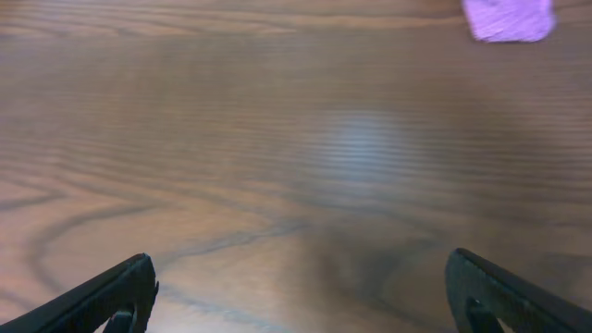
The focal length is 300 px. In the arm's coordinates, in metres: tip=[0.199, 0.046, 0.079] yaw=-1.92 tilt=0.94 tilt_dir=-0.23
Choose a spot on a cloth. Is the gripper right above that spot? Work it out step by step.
Cloth: at (504, 19)
Going straight down, the gripper lands at: (317, 299)
Offset right in the picture ≈ 0.149 m
Offset up in the picture ≈ 0.190 m
Picture right, in the arm's axes = (cos(yaw), sin(yaw)) = (cos(-1.92), sin(-1.92)) = (-0.342, -0.940)
Picture up, in the arm's axes = (-sin(yaw), cos(yaw)) = (0.940, -0.342)
Move = offset right × picture right + offset up × picture up = 0.149 × (-0.342, -0.940) + 0.190 × (0.940, -0.342) = (0.128, -0.205) m
New position = tip + move = (0.199, 0.046) + (0.128, -0.205) = (0.327, -0.159) m
Distance to move = √(0.128² + (-0.205)²) = 0.242 m
Lined up (within 0.02 m)? 0.242 ≥ 0.02, so no
